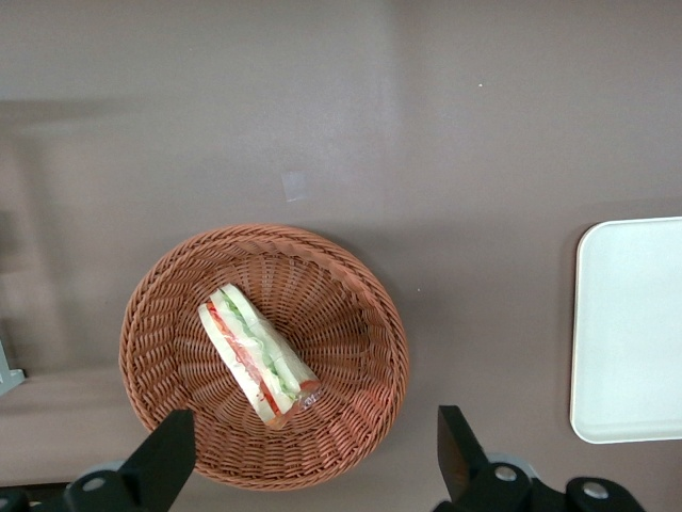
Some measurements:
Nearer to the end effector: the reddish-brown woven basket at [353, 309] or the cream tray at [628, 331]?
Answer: The reddish-brown woven basket
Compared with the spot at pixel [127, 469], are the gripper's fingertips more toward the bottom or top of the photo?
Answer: Top
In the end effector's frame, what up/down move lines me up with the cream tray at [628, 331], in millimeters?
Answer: Down: 75 mm
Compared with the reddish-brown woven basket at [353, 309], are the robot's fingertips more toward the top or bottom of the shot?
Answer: Bottom
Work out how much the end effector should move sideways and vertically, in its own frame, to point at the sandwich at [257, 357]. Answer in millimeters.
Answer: Left: 67 mm and down: 72 mm
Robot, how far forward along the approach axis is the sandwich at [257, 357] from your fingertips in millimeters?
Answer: 211 mm
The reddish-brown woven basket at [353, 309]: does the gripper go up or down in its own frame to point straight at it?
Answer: Down
